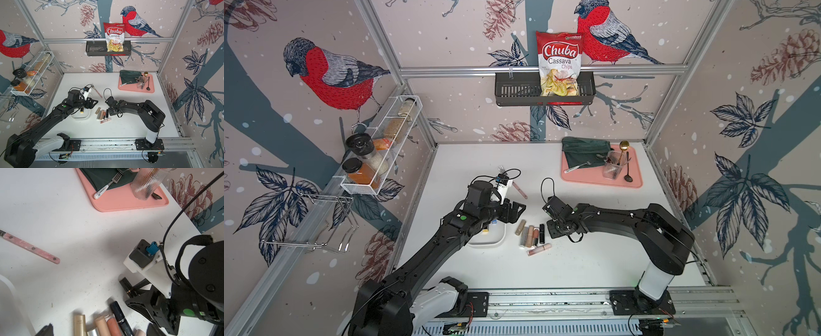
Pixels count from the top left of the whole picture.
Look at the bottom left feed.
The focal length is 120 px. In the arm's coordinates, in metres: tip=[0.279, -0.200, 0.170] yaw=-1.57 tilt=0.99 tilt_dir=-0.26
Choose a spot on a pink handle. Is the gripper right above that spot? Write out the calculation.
Pink handle: at (4, 236)
Going straight down, the gripper lands at: (69, 328)
Error right in the image ≈ -0.145 m
Error up in the image ≈ 0.152 m
Image right, in the arm's axes = (cos(yaw), sin(yaw)) = (cos(-1.57), sin(-1.57)) = (0.001, -1.000)
Image up, in the arm's axes = (-sin(yaw), cos(yaw)) = (1.000, 0.001)
Move = error right * image right + error up * image up = -0.145 * (0.001, -1.000) + 0.152 * (1.000, 0.001) = (0.152, 0.145) m
New position = tip + move = (0.279, -0.200) + (0.152, 0.145) = (0.431, -0.055) m
Distance to move = sqrt(0.152^2 + 0.145^2) = 0.210 m
Lined up (within 0.02 m)? 0.210 >= 0.02, so no
